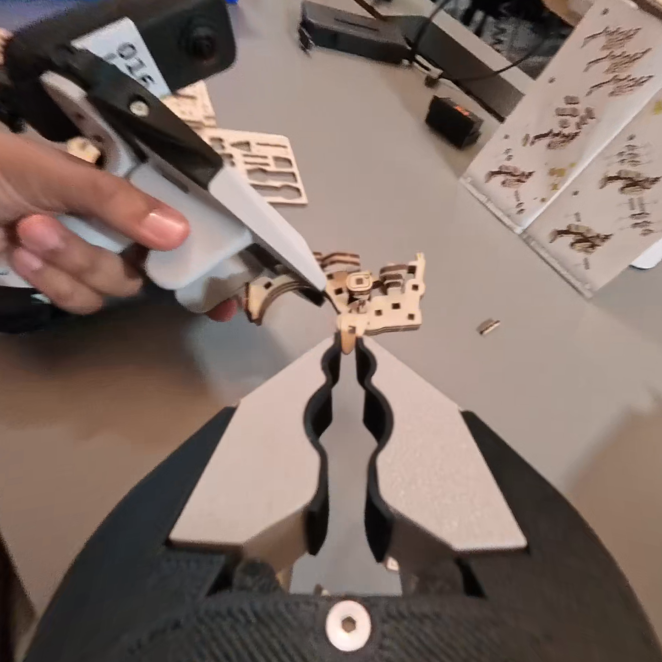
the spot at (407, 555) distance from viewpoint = 7 cm
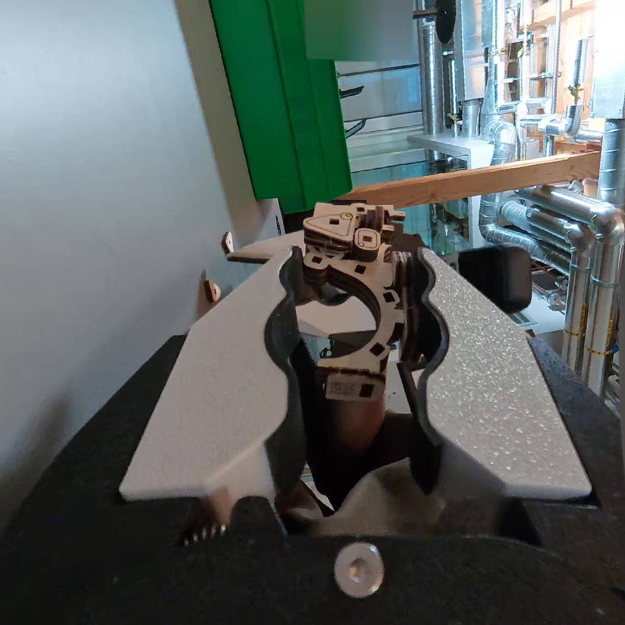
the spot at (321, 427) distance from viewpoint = 44 cm
